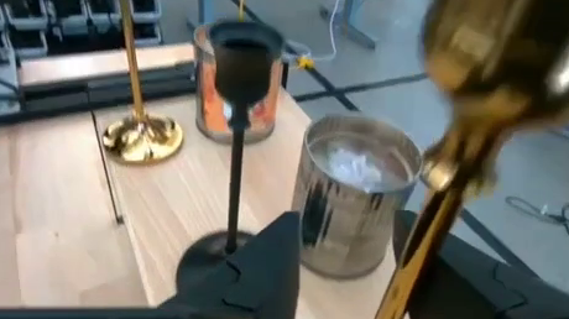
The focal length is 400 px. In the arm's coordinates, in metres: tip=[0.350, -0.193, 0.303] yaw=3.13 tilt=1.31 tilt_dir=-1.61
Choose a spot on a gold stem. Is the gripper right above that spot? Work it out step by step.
Gold stem: pixel (136, 87)
Where the gripper would land: below the image
Error right in the image ≈ -0.140 m
Error up in the image ≈ 0.210 m
Image right, in the arm's axes = (cos(yaw), sin(yaw)) = (cos(3.13), sin(3.13)) = (-1.000, 0.012)
Image up, in the arm's axes = (-sin(yaw), cos(yaw)) = (-0.012, -1.000)
Move = error right × image right + error up × image up = -0.140 × (-1.000, 0.012) + 0.210 × (-0.012, -1.000) = (0.137, -0.212) m
Goal = tip + move = (0.350, -0.193) + (0.137, -0.212) = (0.487, -0.405) m
Distance to move = √(0.137² + (-0.212)²) = 0.252 m
Lined up (within 0.02 m)? 0.252 ≥ 0.02, so no
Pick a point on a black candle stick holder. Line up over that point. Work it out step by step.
Black candle stick holder: pixel (246, 42)
Where the gripper would land: below the image
Error right in the image ≈ -0.038 m
Error up in the image ≈ 0.075 m
Image right, in the arm's axes = (cos(yaw), sin(yaw)) = (cos(3.13), sin(3.13)) = (-1.000, 0.012)
Image up, in the arm's axes = (-sin(yaw), cos(yaw)) = (-0.012, -1.000)
Move = error right × image right + error up × image up = -0.038 × (-1.000, 0.012) + 0.075 × (-0.012, -1.000) = (0.037, -0.075) m
Goal = tip + move = (0.350, -0.193) + (0.037, -0.075) = (0.387, -0.268) m
Distance to move = √(0.037² + (-0.075)²) = 0.084 m
Already lined up (within 0.02 m)? 0.084 ≥ 0.02, so no
